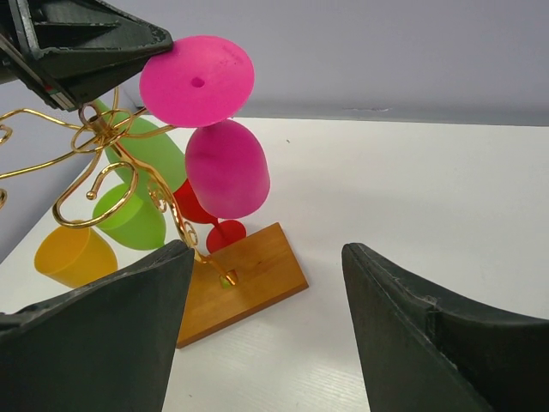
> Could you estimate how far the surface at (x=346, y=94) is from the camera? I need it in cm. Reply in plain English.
Depth: 68.6 cm.
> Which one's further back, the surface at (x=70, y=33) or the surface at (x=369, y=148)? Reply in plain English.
Farther: the surface at (x=369, y=148)
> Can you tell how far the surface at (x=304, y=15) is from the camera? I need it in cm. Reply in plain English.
It's roughly 58.5 cm from the lens.
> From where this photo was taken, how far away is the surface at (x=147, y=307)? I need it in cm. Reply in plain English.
About 9.5 cm.
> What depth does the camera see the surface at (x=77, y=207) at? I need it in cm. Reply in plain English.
Looks like 77.4 cm.
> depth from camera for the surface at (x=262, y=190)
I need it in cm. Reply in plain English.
About 32.2 cm from the camera.
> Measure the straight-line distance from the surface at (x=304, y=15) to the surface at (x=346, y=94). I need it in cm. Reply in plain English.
17.7 cm or so.
